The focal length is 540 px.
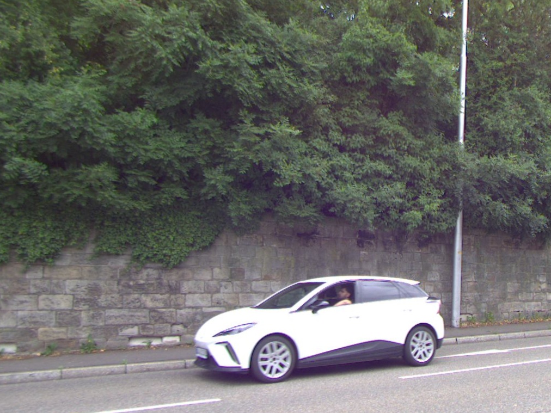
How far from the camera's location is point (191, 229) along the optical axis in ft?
36.8

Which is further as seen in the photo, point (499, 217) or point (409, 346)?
point (499, 217)

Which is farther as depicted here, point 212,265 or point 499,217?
point 499,217

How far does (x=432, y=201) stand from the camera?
11998 mm

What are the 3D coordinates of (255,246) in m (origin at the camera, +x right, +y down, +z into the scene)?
(-0.41, 0.83, 11.82)

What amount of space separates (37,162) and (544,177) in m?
12.0

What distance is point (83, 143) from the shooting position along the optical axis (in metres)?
10.2

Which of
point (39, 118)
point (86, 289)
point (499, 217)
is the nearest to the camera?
point (39, 118)

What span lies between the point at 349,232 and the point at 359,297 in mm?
4478

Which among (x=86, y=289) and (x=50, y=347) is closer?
(x=50, y=347)

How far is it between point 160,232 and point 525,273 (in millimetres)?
10712

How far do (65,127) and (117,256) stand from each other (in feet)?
8.17

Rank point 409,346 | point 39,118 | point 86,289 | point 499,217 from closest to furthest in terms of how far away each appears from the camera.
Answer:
point 409,346 → point 39,118 → point 86,289 → point 499,217

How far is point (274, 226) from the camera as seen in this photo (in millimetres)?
12077

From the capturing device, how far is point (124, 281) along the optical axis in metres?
10.7

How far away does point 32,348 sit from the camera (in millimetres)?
9572

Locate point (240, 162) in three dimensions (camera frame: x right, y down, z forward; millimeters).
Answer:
(-647, -812, 10681)

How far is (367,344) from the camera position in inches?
324

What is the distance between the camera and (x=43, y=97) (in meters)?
9.60

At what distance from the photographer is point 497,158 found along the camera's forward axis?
12.7m

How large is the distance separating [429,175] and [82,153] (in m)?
7.79

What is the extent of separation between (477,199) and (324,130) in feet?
14.8

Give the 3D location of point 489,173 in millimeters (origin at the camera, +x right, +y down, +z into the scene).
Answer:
(5622, -851, 13609)
